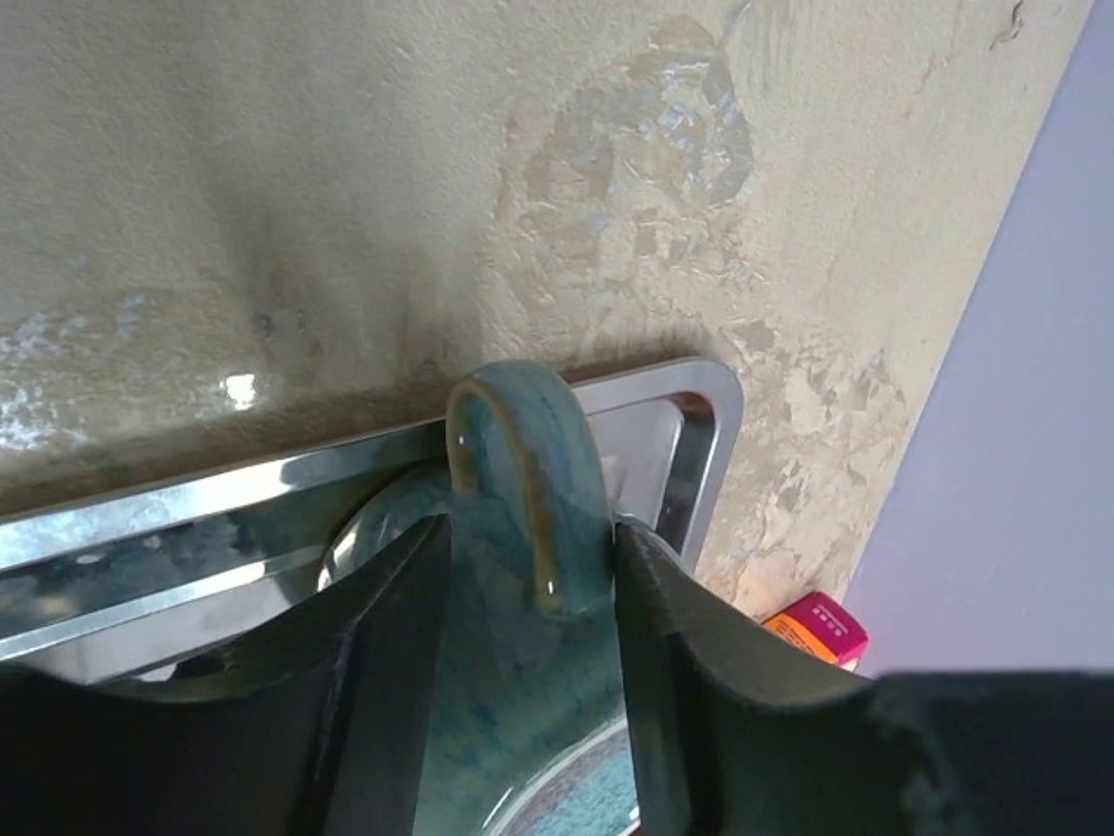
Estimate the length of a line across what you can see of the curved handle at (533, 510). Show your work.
Actual span ~ 5.2 cm
Opposite edges: (506, 360), (552, 614)
Apparent span = sqrt((552 - 506)**2 + (614 - 360)**2) = 258 px
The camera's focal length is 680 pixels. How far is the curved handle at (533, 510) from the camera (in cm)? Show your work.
Depth = focal length * actual span / apparent span = 680 * 5.2 / 258 = 13.7 cm
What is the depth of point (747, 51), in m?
0.176
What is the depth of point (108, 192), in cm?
11.9
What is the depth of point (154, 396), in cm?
14.1
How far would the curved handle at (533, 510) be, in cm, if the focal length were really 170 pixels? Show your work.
Depth = focal length * actual span / apparent span = 170 * 5.2 / 258 = 3.4 cm
